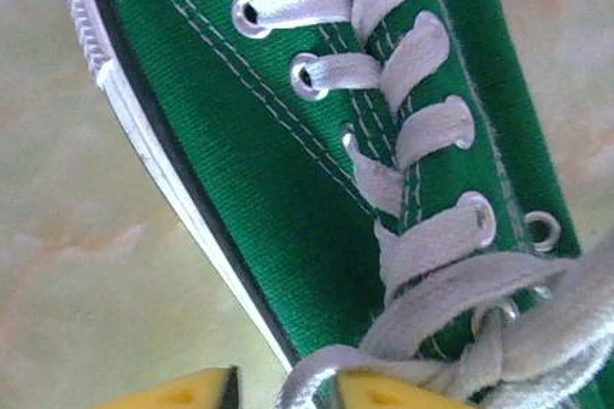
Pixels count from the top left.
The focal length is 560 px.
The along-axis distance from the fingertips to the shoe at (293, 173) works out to 3.4 centimetres.
